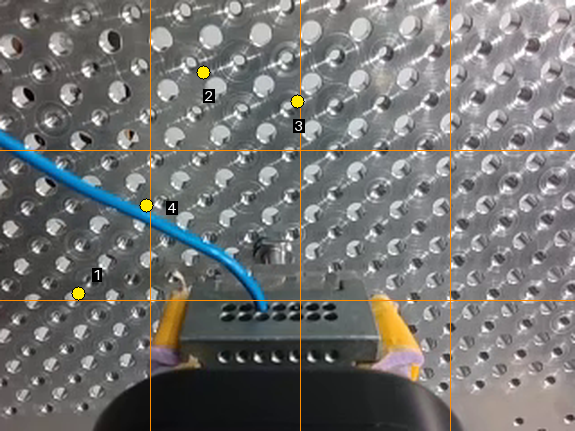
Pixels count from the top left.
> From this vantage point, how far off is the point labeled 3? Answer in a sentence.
I'd say 23.1 cm.
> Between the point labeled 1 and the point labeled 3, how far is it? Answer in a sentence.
My estimate is 14.3 cm.
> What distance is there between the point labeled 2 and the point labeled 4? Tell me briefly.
~6.7 cm
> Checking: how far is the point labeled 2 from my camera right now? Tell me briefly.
Roughly 22.4 cm.
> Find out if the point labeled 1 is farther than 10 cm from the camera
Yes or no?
Yes
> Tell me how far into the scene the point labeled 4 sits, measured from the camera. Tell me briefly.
24.8 cm, roughly.
